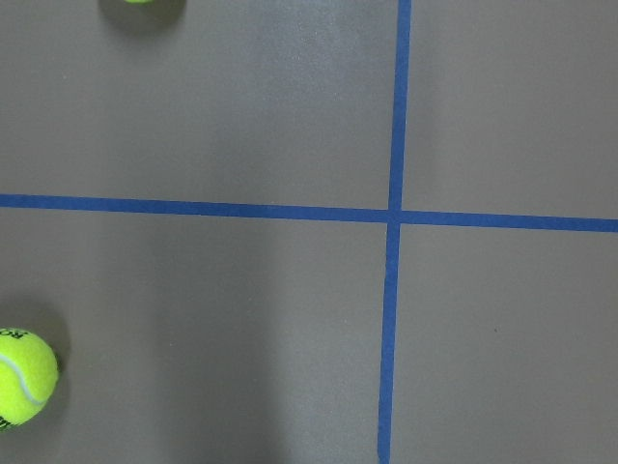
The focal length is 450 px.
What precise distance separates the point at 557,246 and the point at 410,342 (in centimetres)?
13.5

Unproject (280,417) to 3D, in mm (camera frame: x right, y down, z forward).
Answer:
(-22, 144, 343)

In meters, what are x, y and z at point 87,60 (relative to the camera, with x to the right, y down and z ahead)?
(-0.170, -0.130, 0.340)

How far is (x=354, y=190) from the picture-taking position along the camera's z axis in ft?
1.12

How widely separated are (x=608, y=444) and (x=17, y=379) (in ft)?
1.41

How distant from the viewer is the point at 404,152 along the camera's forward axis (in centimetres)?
34.1

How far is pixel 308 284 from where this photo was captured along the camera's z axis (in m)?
0.34

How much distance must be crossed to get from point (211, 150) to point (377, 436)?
254mm

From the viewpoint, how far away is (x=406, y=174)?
1.120 ft

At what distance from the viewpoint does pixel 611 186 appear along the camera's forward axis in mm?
342

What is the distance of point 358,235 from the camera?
0.34m

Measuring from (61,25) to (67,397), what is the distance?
0.937 feet

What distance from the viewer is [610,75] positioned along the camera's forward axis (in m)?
0.34

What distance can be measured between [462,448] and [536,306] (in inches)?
4.84

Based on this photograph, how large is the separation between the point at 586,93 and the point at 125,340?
40.2cm

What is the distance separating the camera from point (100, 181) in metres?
0.34

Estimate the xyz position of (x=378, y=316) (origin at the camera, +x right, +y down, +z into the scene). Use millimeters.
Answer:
(53, 66, 343)

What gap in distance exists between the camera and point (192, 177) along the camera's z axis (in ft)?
1.12
